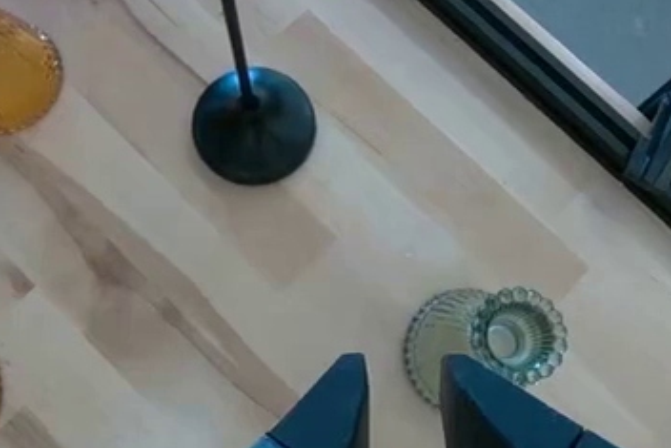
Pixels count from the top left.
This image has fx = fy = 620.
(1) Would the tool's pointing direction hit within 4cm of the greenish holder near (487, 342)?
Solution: No.
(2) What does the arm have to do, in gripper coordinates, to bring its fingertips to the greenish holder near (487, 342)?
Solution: Right: 4.1cm / down: 5.4cm / forward: 13.2cm.
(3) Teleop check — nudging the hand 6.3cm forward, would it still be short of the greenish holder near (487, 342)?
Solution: Yes.
